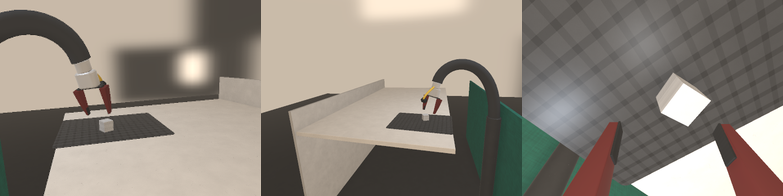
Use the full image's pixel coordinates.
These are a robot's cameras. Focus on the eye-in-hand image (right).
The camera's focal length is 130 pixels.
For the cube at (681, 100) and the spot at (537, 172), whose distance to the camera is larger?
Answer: The spot at (537, 172), it's more distant.
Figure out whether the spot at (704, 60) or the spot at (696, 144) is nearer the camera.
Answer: That's the spot at (704, 60).
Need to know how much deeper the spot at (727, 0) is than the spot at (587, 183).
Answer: Depth difference is 6.5 cm.
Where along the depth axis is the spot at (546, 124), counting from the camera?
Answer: The camera is 17.6 cm from the spot at (546, 124).
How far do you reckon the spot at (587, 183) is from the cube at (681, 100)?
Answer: Estimated: 10.4 cm.
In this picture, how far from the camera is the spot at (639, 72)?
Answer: Maybe 15.9 cm.
